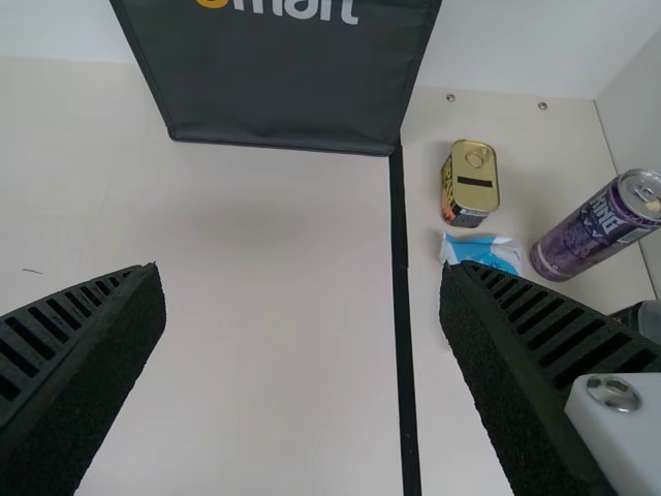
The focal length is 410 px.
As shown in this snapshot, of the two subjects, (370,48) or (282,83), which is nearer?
(370,48)

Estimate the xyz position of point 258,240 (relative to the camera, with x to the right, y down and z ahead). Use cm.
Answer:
(-8.5, -0.8, 47.4)

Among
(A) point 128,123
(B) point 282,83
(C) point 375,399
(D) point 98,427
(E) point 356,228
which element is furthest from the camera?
(A) point 128,123

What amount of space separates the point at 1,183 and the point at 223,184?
0.26 meters

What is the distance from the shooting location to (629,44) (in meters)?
0.53

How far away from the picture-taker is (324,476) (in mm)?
378

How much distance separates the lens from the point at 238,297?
0.44 meters

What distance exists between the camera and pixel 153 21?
37.8 centimetres

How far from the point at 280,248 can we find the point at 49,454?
0.41 metres

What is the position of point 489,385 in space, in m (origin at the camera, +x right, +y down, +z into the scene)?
(0.032, 0.028, 0.082)

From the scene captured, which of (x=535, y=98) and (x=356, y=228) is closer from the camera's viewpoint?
(x=356, y=228)

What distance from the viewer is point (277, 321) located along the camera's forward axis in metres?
0.43

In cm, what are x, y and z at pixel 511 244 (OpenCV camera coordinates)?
(20.8, -0.4, 46.7)

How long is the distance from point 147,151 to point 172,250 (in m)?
0.15

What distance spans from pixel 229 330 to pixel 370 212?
0.21 meters

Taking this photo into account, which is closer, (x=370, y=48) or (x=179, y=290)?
(x=370, y=48)

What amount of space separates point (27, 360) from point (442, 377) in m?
0.41

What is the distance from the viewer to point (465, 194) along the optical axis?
470mm

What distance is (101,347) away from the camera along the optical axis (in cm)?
8.0

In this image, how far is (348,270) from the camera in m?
0.47

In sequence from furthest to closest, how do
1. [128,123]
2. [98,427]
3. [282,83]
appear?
[128,123], [282,83], [98,427]

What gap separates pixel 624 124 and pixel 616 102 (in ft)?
0.13

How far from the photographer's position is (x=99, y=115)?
0.53 meters
